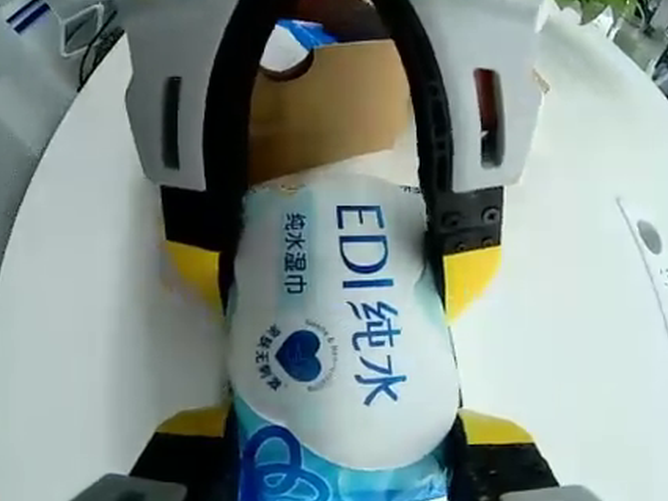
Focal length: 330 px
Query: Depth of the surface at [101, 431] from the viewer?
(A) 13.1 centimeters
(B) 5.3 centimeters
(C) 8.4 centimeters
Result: A
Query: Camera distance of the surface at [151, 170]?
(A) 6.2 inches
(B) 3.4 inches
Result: B
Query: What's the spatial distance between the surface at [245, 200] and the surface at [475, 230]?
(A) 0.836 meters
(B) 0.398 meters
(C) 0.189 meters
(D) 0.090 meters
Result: D
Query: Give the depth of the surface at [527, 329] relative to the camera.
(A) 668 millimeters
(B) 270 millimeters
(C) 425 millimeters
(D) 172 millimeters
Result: D
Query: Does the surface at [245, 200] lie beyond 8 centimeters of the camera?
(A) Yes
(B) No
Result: A
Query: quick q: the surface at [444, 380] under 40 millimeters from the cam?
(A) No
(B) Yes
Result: A
